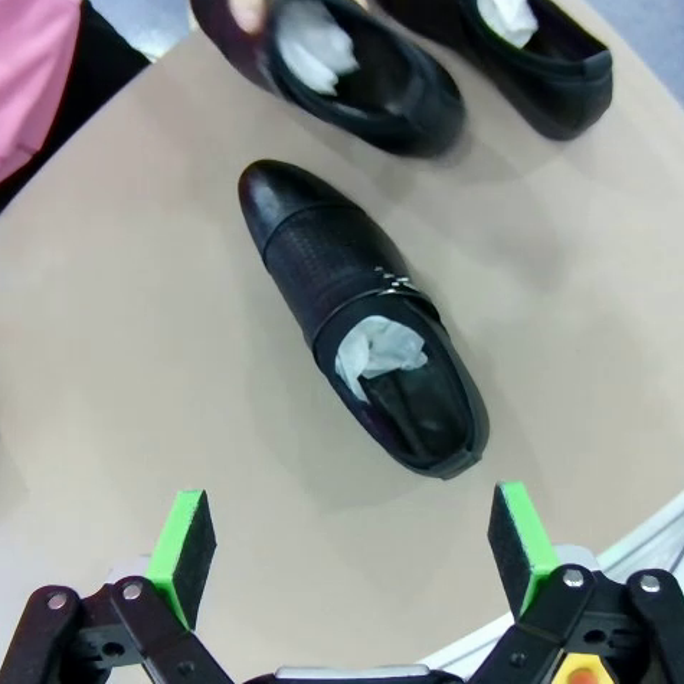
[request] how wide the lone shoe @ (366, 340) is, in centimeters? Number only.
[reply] 7.4
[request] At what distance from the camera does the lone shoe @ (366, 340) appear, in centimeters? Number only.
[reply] 32.2
